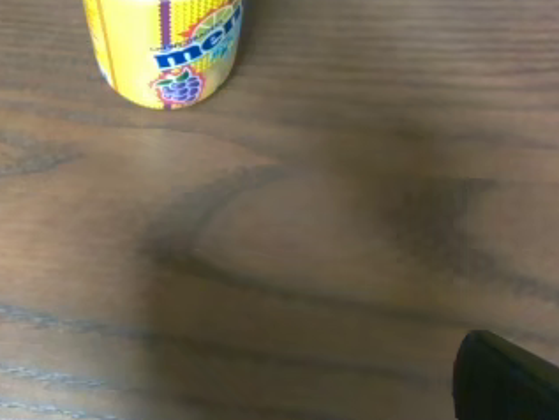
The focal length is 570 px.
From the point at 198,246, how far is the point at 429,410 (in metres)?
0.093

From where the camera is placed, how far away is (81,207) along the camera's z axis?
0.207 meters

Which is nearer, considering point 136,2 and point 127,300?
point 136,2

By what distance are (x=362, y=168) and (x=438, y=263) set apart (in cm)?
4.3

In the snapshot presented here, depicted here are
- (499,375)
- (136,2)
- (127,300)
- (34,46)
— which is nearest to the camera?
(499,375)

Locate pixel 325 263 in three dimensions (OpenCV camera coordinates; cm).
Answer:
(1.5, 1.9, 21.5)

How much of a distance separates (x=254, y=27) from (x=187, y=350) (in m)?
0.136

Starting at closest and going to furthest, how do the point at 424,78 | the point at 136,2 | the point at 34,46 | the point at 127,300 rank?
the point at 136,2 → the point at 127,300 → the point at 34,46 → the point at 424,78

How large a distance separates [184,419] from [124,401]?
0.068 feet

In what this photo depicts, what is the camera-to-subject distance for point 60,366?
7.43 inches

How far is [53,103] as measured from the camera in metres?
0.217

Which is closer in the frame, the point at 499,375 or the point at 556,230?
the point at 499,375

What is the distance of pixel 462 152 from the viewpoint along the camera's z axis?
238mm

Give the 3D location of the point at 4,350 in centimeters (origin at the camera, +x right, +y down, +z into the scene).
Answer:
(-9.5, 4.9, 18.7)

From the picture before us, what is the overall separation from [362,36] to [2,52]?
0.153 meters

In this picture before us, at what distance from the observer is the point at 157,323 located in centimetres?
19.9

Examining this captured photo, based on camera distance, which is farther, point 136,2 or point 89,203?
point 89,203

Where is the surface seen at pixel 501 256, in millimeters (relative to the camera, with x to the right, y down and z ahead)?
(78, 16, 226)

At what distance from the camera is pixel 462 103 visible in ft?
0.804

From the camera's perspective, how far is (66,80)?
0.222 m

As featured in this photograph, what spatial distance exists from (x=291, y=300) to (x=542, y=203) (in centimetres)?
10.2

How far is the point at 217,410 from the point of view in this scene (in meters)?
0.194

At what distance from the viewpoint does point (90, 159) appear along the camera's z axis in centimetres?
21.3
